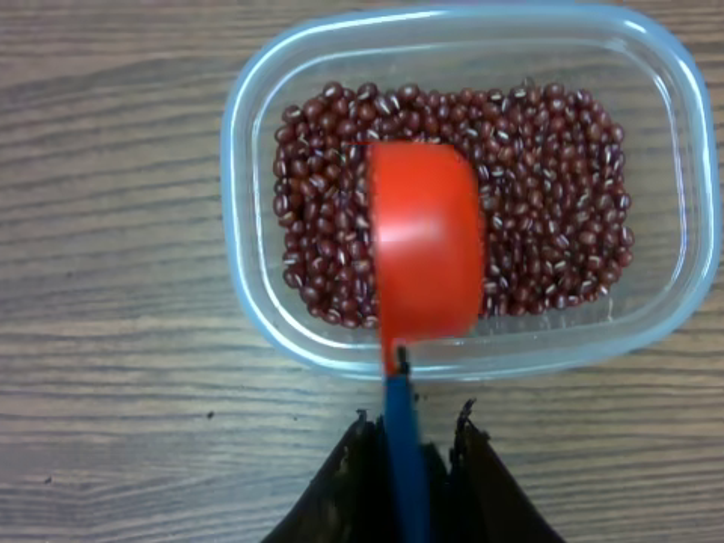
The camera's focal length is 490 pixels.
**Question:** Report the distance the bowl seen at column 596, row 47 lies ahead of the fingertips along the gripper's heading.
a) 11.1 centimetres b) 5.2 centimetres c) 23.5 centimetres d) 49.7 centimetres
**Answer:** a

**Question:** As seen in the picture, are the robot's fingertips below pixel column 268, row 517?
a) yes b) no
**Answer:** b

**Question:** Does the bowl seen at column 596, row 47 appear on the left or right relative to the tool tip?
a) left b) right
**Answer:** b

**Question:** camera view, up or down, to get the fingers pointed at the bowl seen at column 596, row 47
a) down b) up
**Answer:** b

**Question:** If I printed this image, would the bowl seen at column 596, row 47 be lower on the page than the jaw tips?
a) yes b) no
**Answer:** b

